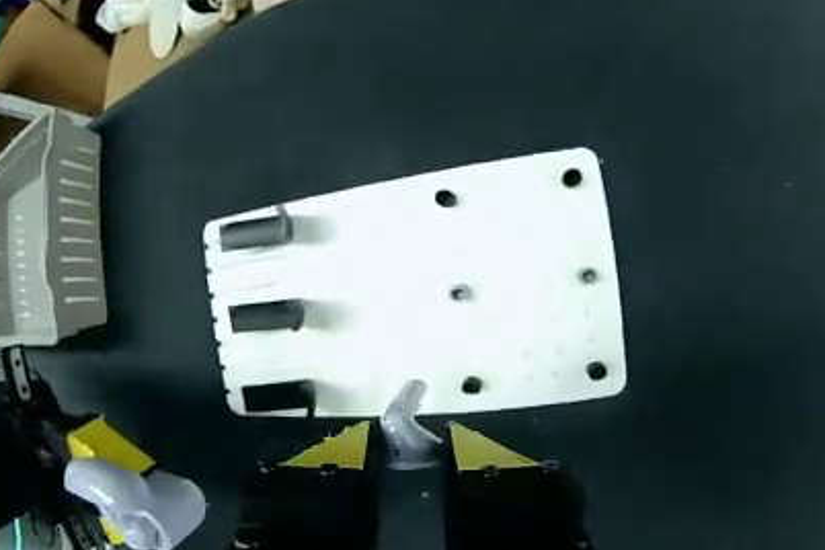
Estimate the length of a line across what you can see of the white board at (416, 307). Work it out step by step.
True size ≈ 15.6 cm
Edges: (398, 182), (433, 413)
Size in pixels = √((433 − 398)² + (413 − 182)²) = 234 px
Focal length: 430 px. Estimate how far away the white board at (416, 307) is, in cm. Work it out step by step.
Distance = focal length × true size / size in pixels = 430 × 15.6 / 234 = 28.7 cm
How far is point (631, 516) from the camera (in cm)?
24.7
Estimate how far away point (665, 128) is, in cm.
24.2
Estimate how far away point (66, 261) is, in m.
0.329
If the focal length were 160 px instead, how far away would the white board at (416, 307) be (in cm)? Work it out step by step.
Distance = focal length × true size / size in pixels = 160 × 15.6 / 234 = 10.7 cm
